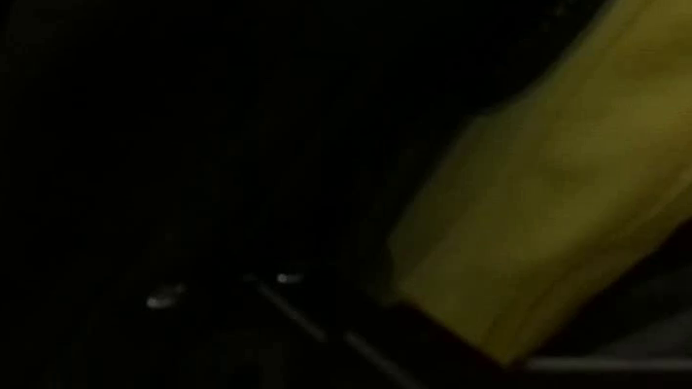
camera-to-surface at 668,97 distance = 4.2 inches
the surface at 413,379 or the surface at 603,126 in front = the surface at 413,379
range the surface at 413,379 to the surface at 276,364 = 1.4 inches
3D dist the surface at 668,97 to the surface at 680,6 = 0.6 inches
